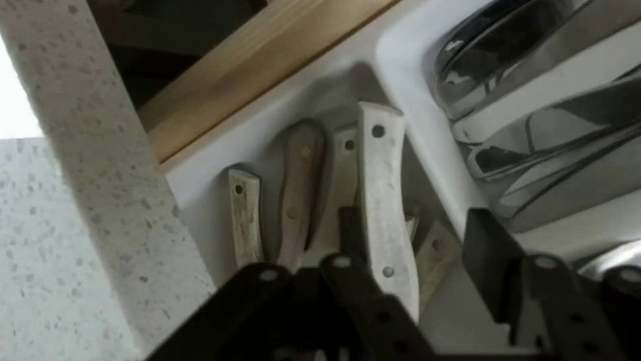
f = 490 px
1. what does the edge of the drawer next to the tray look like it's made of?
it looks like it's made of light-coloured wood.
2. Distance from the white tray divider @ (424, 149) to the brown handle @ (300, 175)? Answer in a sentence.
The Euclidean distance from the brown handle @ (300, 175) to the white tray divider @ (424, 149) measures 0.076 meters.
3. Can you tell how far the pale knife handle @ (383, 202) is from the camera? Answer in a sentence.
From the lens, the pale knife handle @ (383, 202) is about 0.218 meters away.
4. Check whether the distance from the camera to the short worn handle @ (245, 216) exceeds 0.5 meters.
no
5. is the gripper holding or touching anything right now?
it's reaching in among the handles in the tray, but i can't tell for sure if it's touching or gripping one.
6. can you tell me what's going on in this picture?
a black gripper is reaching into an open drawer with a white cutlery tray that has riveted handles in one section and shiny metal utensils in another, beside a speckled countertop.
